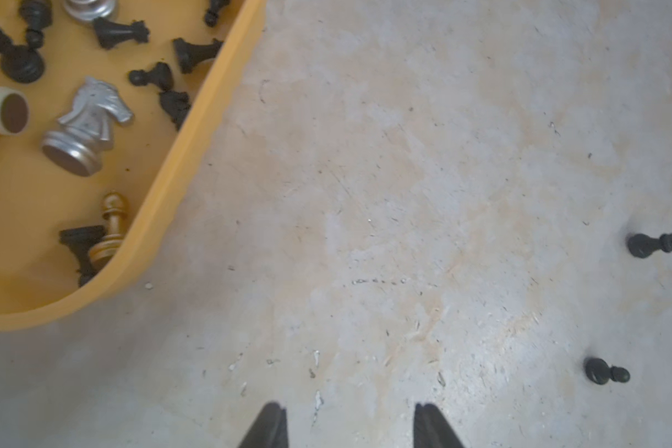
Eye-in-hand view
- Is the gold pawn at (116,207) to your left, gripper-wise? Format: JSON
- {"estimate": true}
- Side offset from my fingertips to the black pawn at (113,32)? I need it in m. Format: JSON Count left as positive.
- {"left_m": 0.135}
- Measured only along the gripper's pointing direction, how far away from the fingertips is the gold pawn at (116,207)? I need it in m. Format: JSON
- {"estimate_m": 0.117}
